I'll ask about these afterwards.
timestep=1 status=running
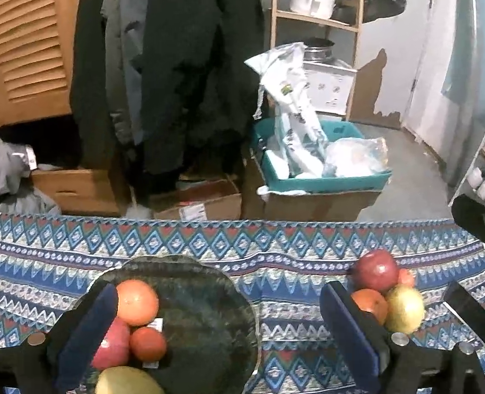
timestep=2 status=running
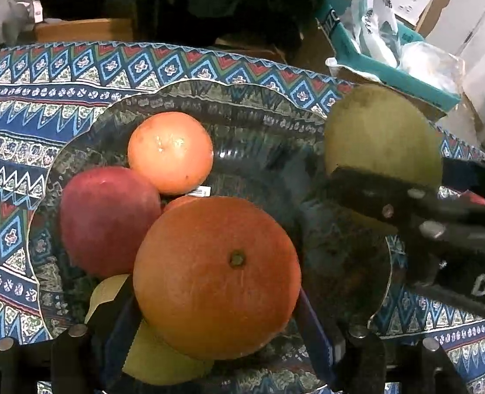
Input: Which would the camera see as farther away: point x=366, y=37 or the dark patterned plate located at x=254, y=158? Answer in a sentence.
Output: Point x=366, y=37 lies farther out.
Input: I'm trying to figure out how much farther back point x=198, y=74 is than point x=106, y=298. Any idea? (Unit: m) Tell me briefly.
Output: Roughly 0.147 m farther from the camera.
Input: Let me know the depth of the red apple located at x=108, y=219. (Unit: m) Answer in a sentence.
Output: That's 0.132 m.
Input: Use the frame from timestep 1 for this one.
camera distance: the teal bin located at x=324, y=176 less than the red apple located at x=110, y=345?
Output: No
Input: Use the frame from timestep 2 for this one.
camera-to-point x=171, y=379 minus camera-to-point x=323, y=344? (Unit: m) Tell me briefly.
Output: About 0.039 m further away.
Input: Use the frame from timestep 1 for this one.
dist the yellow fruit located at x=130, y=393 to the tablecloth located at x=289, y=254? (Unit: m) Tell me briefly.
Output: Approximately 0.293 m.
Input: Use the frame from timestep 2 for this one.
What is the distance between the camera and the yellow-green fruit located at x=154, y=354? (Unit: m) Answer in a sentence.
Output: The depth is 0.109 m.
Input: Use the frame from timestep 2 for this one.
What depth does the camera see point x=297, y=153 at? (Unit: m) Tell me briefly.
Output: 0.216 m from the camera.
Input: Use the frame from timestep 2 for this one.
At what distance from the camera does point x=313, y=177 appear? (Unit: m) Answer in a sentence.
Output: I'd say 0.214 m.
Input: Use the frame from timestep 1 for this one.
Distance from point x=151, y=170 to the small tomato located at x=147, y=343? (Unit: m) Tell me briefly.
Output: ~0.436 m
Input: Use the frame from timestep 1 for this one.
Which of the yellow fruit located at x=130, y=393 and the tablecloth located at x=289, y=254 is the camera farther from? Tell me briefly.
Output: Looks like the tablecloth.
